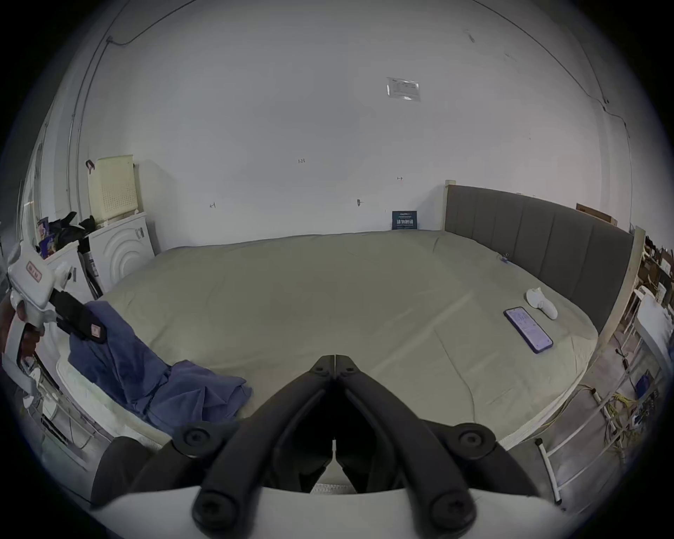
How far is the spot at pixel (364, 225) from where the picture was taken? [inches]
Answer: 49.6 inches
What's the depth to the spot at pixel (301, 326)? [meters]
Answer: 0.440 meters
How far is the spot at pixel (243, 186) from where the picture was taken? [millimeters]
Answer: 1110 millimeters
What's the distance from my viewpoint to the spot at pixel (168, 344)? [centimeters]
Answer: 35.7 centimeters
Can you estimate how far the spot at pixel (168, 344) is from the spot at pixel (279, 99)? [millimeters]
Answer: 1347 millimeters
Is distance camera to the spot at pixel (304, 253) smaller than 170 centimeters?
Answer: Yes
